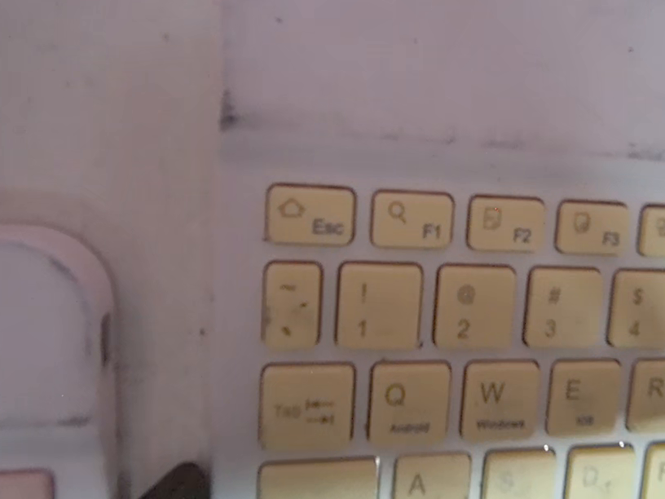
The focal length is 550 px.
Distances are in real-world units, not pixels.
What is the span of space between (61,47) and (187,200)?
0.03m

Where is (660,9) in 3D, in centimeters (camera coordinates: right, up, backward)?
(5.9, 4.1, -8.5)

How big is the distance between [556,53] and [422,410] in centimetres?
6.6

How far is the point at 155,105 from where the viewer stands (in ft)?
0.31

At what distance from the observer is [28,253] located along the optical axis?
9.8cm

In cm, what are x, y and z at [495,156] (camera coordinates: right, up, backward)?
(2.9, 1.5, -9.3)

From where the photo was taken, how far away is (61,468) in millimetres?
107

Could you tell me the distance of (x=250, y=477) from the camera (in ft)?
0.35

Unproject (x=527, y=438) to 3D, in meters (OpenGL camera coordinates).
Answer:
(0.038, -0.035, -0.105)

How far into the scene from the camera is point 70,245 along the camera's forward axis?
0.325 ft

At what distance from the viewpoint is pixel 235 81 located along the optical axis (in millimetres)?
92

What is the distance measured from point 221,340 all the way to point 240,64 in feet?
0.14

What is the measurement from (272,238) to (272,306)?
0.01 m

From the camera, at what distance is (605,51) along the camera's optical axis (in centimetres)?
8.7

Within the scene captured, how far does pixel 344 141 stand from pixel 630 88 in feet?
0.17

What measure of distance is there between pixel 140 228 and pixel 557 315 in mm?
73

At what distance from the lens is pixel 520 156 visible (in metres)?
0.09

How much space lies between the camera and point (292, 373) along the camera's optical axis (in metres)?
0.10
